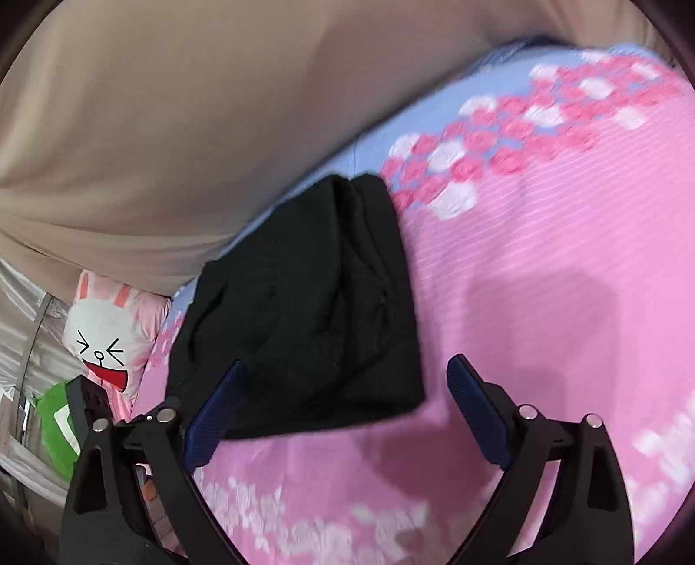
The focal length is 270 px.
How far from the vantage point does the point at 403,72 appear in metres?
0.229

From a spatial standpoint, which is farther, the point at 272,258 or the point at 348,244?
the point at 272,258

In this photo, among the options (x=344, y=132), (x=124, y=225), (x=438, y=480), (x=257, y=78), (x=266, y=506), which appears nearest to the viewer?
(x=438, y=480)

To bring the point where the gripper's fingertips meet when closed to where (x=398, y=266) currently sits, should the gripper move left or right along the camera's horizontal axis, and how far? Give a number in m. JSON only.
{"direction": "right", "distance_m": 0.028}

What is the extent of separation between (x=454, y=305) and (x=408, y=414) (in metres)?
0.067

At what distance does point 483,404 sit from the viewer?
7.8cm

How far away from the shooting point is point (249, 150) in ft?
0.919

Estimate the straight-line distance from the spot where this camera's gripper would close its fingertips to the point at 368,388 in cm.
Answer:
1.8

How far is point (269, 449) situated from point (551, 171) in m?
0.295

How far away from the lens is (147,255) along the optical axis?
46.6cm

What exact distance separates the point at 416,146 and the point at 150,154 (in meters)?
0.318

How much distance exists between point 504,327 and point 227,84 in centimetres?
30.7

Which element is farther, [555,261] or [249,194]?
[249,194]

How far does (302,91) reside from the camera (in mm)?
224

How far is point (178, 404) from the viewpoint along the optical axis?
0.239ft

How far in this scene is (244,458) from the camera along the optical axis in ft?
0.618

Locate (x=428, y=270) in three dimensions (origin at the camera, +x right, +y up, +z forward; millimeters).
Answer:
(54, 10, 172)

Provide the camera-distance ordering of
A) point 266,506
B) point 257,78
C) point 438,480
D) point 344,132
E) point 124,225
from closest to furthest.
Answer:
point 438,480 < point 266,506 < point 257,78 < point 344,132 < point 124,225

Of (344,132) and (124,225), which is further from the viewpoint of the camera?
(124,225)

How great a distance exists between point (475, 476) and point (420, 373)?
61mm

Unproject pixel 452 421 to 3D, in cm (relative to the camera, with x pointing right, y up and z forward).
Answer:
(5.3, -6.7, 11.3)

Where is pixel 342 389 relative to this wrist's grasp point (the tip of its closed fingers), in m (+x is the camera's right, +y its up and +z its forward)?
(-0.003, -0.017, 0.003)

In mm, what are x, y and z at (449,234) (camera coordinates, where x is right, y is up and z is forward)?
(71, 35, 173)

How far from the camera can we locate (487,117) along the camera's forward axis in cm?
19.1

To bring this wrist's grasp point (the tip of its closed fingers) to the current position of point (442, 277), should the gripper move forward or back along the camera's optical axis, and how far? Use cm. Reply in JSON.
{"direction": "forward", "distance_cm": 3.3}

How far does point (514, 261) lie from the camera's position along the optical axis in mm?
131

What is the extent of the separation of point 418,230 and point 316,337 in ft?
0.378
